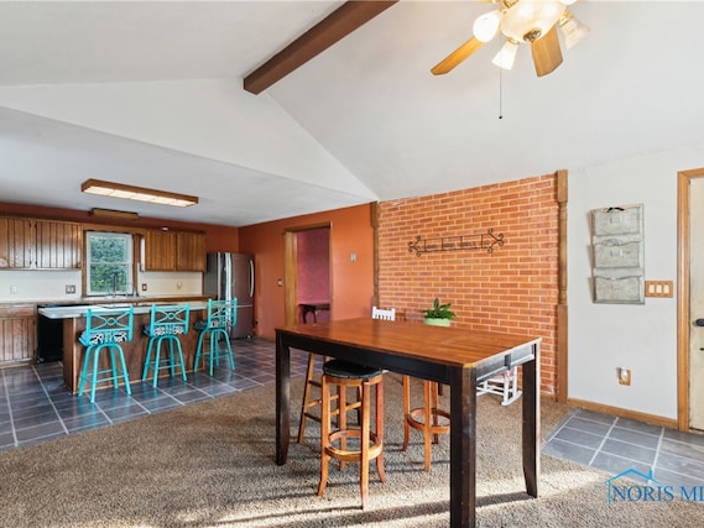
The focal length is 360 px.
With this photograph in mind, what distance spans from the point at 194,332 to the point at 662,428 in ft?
15.6

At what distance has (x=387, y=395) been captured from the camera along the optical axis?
3593 mm

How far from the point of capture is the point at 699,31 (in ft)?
7.01

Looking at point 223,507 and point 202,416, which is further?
point 202,416

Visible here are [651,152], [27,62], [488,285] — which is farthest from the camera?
[488,285]

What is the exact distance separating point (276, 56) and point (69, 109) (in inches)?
56.1

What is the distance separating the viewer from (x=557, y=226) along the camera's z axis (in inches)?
137

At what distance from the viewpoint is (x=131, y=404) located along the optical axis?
3293mm

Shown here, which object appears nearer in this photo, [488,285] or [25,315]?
[488,285]

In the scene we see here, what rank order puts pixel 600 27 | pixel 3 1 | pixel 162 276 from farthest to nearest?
pixel 162 276 → pixel 600 27 → pixel 3 1

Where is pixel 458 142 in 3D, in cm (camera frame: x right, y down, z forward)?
(100, -114, 340)

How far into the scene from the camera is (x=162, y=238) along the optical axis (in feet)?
20.4

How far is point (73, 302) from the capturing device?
5187mm

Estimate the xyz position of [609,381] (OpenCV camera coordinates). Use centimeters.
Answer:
(226, 103, 321)

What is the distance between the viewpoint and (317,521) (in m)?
1.79

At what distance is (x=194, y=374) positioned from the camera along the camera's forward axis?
431 cm

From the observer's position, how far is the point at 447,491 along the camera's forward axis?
2.07 m

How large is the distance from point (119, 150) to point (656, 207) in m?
4.35

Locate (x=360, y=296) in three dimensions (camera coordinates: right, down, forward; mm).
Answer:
(118, 459, 5138)

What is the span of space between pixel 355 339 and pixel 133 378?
128 inches

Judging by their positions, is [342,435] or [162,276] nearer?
[342,435]

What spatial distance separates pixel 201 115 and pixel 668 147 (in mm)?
3762

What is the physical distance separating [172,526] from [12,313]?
463 centimetres
